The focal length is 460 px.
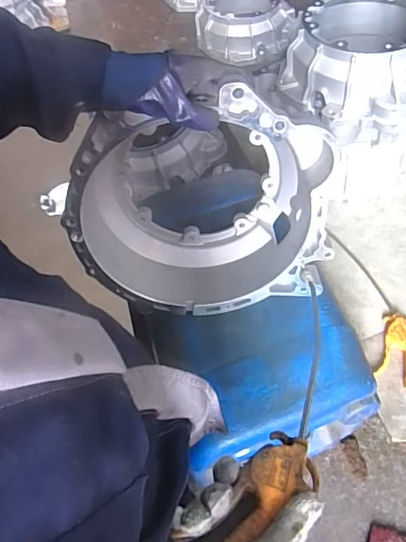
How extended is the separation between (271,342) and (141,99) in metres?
0.381

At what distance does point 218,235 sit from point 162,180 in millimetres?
414

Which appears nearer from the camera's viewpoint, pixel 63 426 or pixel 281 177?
pixel 63 426

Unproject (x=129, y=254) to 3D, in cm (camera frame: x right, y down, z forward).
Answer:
(-10.5, -2.7, 69.3)

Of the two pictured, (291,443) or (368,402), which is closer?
(291,443)

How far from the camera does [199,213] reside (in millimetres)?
800

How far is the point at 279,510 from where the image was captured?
0.375 metres

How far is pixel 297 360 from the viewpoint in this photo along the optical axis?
64.4 cm

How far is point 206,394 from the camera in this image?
16.32 inches

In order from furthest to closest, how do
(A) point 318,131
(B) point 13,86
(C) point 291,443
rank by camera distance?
1. (A) point 318,131
2. (C) point 291,443
3. (B) point 13,86

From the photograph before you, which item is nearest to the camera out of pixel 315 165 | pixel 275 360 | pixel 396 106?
pixel 315 165

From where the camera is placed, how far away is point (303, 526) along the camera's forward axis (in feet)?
1.199

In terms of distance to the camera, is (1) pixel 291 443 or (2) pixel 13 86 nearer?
(2) pixel 13 86

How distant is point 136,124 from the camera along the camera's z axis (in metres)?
0.498

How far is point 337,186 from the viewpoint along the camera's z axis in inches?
39.68

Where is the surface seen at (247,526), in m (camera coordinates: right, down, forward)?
(0.034, 0.182, 0.370)

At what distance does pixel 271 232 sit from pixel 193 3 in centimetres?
121.4

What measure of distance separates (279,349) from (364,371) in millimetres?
120

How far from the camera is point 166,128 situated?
1.037 m

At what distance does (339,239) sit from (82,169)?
0.634 metres

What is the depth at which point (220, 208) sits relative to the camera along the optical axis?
2.616 feet

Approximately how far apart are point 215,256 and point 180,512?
0.420 metres

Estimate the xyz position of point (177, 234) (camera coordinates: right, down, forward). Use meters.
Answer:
(-0.039, -0.061, 0.738)
